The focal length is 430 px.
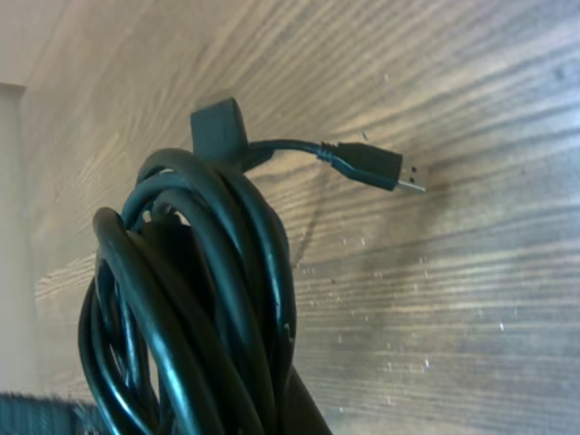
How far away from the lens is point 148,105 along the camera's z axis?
0.426 m

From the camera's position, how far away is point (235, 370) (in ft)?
0.227

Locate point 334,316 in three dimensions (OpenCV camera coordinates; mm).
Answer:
(26, 59, 259)

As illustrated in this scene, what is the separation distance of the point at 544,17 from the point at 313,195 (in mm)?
142

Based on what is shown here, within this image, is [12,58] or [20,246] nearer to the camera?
[12,58]

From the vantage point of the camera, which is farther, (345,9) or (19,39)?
(19,39)

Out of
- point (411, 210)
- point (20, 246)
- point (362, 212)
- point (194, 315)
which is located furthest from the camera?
point (20, 246)

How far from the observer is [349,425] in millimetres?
253

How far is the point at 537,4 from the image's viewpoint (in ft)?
0.590

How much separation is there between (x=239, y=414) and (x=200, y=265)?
0.031 meters

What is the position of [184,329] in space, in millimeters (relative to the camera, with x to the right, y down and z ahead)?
(-18, 19, 70)

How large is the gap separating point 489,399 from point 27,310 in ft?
2.753

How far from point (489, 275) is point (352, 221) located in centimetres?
7.8

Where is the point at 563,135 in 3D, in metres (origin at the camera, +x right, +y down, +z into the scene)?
(0.107, -0.032, 0.175)

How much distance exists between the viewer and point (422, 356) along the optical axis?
220 mm

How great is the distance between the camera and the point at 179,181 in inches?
3.74

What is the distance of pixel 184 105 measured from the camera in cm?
37.5

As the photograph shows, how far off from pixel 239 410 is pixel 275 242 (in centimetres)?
3.3

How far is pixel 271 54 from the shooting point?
292mm

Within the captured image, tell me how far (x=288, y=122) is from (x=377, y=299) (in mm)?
126

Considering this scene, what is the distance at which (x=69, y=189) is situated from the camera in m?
0.618

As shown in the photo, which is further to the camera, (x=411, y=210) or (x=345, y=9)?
(x=345, y=9)

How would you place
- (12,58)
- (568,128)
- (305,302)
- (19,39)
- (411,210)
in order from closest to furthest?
(568,128) → (411,210) → (305,302) → (19,39) → (12,58)
